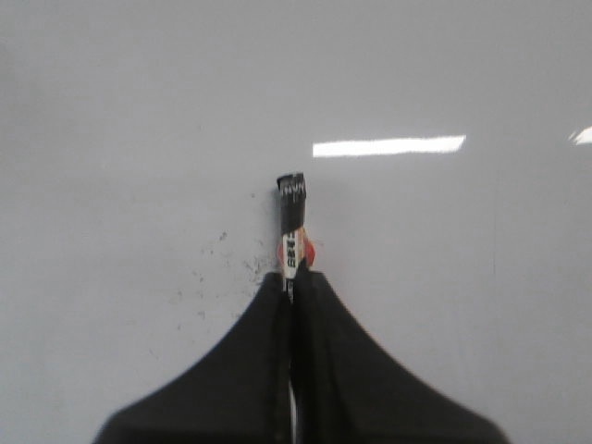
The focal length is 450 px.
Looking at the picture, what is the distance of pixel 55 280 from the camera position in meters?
0.368

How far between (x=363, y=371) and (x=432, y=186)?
0.312m

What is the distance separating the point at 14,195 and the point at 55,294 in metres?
0.085

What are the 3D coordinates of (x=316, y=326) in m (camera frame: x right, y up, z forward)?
(0.004, -0.023, 0.085)

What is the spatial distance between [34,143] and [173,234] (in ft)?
0.418

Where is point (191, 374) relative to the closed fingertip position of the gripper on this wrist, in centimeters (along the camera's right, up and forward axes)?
(-1.5, 0.8, -4.9)

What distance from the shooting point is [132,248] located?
36.6cm

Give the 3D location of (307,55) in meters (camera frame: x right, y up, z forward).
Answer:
(0.008, 0.114, 0.352)

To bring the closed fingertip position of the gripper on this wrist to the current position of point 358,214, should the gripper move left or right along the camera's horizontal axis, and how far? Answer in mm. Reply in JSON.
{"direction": "right", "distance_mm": 50}

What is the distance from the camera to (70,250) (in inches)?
14.39

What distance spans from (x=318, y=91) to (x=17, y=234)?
263mm

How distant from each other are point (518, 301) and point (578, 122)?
0.484 feet

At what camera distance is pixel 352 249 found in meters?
0.369

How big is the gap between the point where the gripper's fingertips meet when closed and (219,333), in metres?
0.274

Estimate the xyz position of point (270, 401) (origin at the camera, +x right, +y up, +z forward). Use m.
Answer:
(-0.003, -0.026, 0.059)

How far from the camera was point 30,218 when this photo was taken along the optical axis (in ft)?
1.192

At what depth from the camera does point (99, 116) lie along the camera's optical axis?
0.357 metres

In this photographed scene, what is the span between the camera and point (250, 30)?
0.351 meters

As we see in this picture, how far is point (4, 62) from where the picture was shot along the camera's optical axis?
0.355 metres

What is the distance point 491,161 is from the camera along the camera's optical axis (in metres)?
0.361

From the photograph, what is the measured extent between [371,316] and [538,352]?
13.8 centimetres

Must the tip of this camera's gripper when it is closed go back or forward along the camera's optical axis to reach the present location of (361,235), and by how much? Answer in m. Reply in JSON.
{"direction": "forward", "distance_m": 0.251}
